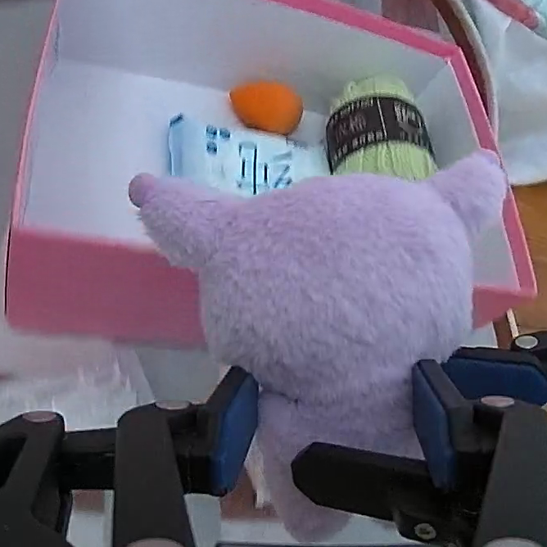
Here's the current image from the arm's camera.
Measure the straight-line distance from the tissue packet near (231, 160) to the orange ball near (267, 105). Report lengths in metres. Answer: That's roughly 0.055 metres.
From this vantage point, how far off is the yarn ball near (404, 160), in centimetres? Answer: That's 39.7 centimetres.
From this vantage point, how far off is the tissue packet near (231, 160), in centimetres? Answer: Estimated at 39.1 centimetres.
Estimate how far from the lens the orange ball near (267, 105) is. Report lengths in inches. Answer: Roughly 16.5 inches from the viewpoint.
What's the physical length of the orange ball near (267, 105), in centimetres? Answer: About 5.4 centimetres.
